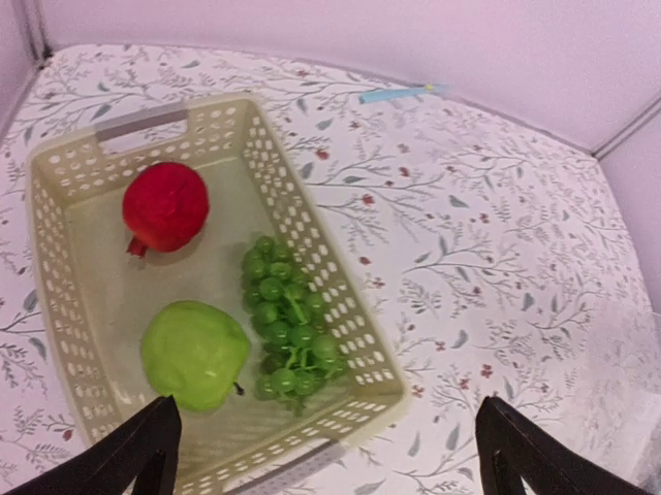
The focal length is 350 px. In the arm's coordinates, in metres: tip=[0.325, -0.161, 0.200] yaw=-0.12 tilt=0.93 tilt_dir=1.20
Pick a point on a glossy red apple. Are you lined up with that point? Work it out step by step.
Glossy red apple: at (165, 205)
Spot straight below the gripper: (251, 405)
Gap right in the picture: about -0.082 m
Gap up in the picture: about 0.137 m
Picture right, in the arm's axes = (cos(yaw), sin(yaw)) = (cos(-0.12), sin(-0.12)) = (0.993, -0.120)
Picture up, in the arm's axes = (-sin(yaw), cos(yaw)) = (0.120, 0.993)
Move = gap right * picture right + gap up * picture up = -0.082 * (0.993, -0.120) + 0.137 * (0.120, 0.993) = (-0.065, 0.146) m
Target = tip + move = (0.325, -0.161) + (-0.065, 0.146) = (0.260, -0.015) m
Length of the move = sqrt((-0.065)^2 + 0.146^2) = 0.160 m
Lined up (within 0.02 m)? 0.160 >= 0.02, so no
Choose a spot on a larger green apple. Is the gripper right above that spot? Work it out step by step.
Larger green apple: at (193, 354)
Spot straight below the gripper: (251, 405)
Gap right in the picture: about -0.046 m
Gap up in the picture: about 0.032 m
Picture right, in the arm's axes = (cos(yaw), sin(yaw)) = (cos(-0.12), sin(-0.12)) = (0.993, -0.120)
Picture up, in the arm's axes = (-sin(yaw), cos(yaw)) = (0.120, 0.993)
Move = gap right * picture right + gap up * picture up = -0.046 * (0.993, -0.120) + 0.032 * (0.120, 0.993) = (-0.042, 0.037) m
Target = tip + move = (0.325, -0.161) + (-0.042, 0.037) = (0.283, -0.124) m
Length of the move = sqrt((-0.042)^2 + 0.037^2) = 0.056 m
Lined up (within 0.02 m)? 0.056 >= 0.02, so no
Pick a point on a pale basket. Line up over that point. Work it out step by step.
Pale basket: at (311, 222)
Spot straight below the gripper: (251, 405)
Gap right in the picture: about 0.030 m
Gap up in the picture: about 0.137 m
Picture right, in the arm's axes = (cos(yaw), sin(yaw)) = (cos(-0.12), sin(-0.12)) = (0.993, -0.120)
Picture up, in the arm's axes = (-sin(yaw), cos(yaw)) = (0.120, 0.993)
Move = gap right * picture right + gap up * picture up = 0.030 * (0.993, -0.120) + 0.137 * (0.120, 0.993) = (0.046, 0.132) m
Target = tip + move = (0.325, -0.161) + (0.046, 0.132) = (0.371, -0.029) m
Length of the move = sqrt(0.046^2 + 0.132^2) = 0.140 m
Lined up already (within 0.02 m)? 0.140 >= 0.02, so no
